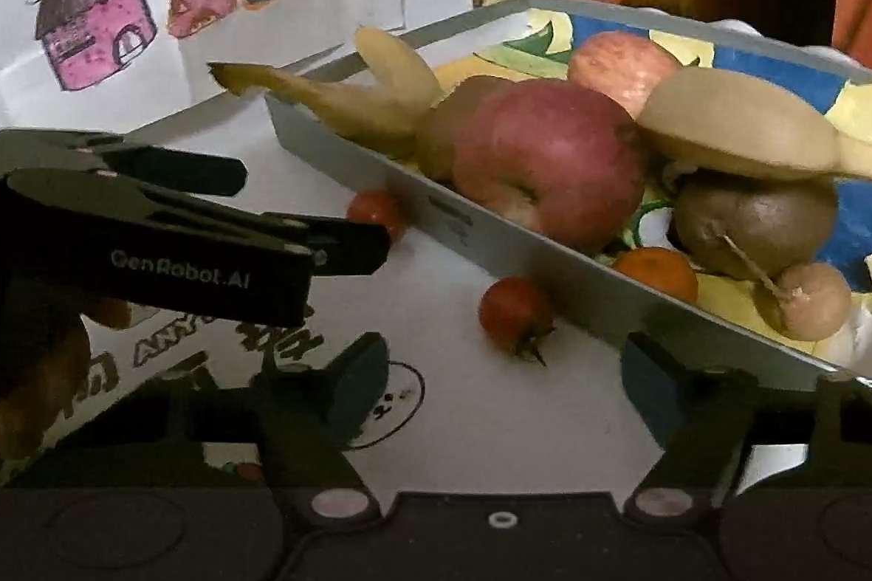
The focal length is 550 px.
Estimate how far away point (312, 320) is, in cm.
20.4
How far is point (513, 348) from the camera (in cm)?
17.9
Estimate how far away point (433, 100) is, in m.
0.289
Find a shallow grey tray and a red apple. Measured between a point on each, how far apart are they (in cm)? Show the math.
Shallow grey tray: pixel (593, 297), depth ~ 17.0 cm
Red apple: pixel (548, 153), depth ~ 17.7 cm
Gap across the image ~ 4.7 cm
Depth gap = 17.7 - 17.0 = 0.7 cm
Total distance = sqrt(gap across the image**2 + depth gap**2) = sqrt(4.7**2 + 0.7**2) = 4.8 cm
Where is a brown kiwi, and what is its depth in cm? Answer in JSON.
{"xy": [782, 224], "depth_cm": 16.5}
